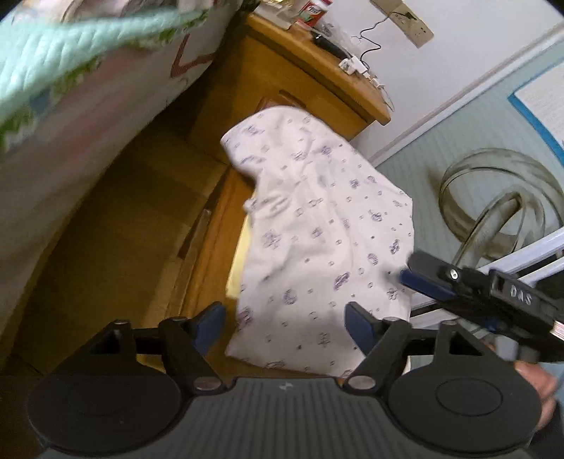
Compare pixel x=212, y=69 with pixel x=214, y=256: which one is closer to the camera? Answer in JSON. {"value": "pixel x=214, y=256"}
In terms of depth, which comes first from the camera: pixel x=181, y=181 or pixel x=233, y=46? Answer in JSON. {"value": "pixel x=233, y=46"}
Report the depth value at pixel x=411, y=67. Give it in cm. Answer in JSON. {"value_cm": 76.8}
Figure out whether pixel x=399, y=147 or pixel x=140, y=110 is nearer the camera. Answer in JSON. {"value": "pixel x=140, y=110"}
